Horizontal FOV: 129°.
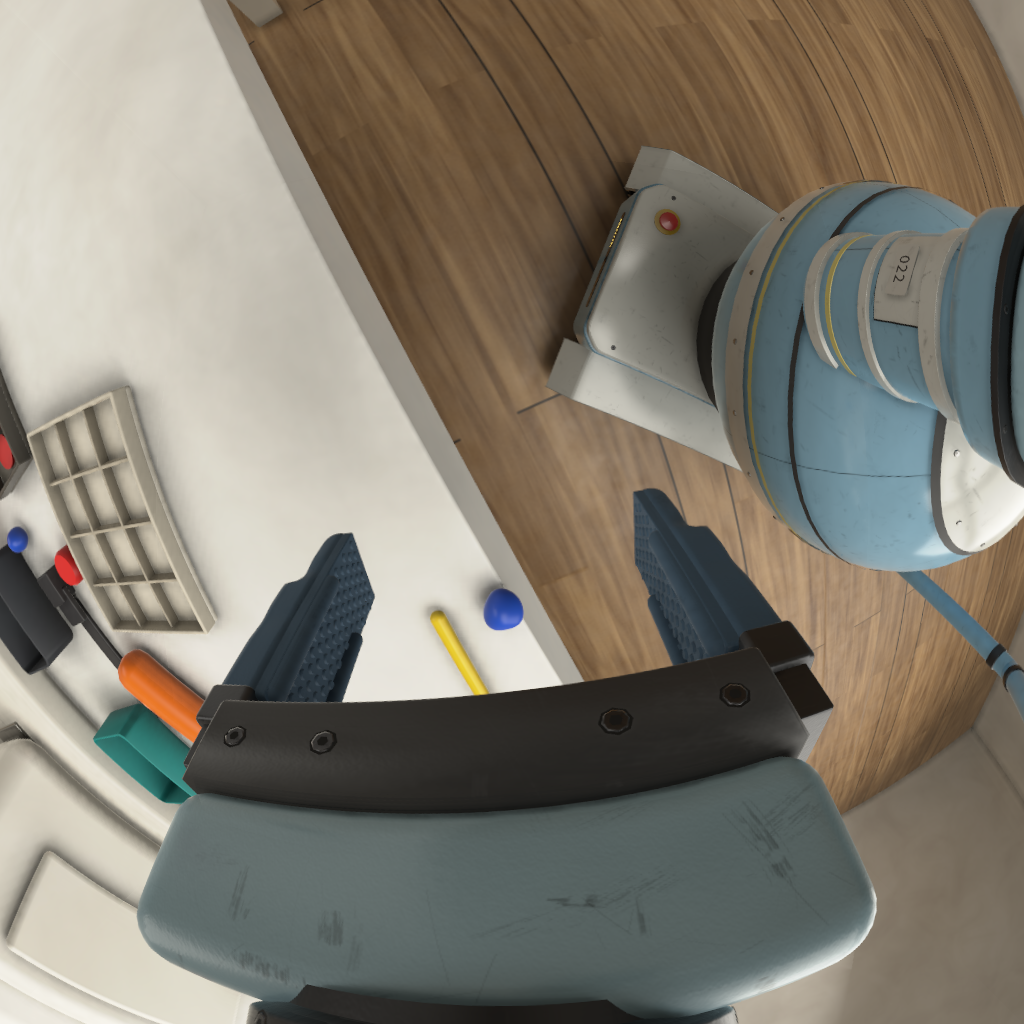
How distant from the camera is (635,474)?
1052mm

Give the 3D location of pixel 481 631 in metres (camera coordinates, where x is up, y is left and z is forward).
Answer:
(-0.069, 0.018, 0.256)

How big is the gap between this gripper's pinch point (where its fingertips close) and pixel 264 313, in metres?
0.154

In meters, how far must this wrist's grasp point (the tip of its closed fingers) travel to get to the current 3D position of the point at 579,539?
0.990

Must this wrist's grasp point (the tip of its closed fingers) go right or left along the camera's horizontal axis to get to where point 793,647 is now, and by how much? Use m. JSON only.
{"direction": "right", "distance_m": 0.057}

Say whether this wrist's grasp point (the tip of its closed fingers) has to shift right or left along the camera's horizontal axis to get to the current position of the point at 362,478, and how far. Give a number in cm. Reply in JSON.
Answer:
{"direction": "left", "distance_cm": 6.8}

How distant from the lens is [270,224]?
0.158 meters

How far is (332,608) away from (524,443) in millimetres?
913

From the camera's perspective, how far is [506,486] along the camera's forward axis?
1.060 metres

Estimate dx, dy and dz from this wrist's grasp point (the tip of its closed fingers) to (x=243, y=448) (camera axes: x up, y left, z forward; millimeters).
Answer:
(45, 133, 52)

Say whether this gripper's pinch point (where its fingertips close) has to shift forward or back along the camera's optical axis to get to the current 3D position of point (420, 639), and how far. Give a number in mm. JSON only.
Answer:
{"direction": "forward", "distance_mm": 106}

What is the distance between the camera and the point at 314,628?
10.6 cm

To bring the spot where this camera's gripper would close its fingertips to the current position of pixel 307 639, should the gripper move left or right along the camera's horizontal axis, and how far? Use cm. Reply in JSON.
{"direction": "left", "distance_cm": 4.5}

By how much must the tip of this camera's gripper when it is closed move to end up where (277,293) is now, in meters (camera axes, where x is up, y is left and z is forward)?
(0.113, 0.102, 0.020)

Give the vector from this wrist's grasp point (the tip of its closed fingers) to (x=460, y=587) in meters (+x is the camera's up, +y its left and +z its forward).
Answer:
(-0.029, 0.022, 0.089)

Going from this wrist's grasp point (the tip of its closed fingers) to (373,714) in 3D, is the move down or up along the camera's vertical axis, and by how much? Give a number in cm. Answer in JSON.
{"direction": "down", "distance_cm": 1.9}

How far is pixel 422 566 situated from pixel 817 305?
1.244 feet

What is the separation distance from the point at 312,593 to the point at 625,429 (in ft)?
3.166

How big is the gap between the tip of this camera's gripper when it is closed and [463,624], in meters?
0.116

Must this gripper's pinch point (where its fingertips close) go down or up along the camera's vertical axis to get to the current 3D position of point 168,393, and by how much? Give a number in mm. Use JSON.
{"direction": "up", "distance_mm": 76}
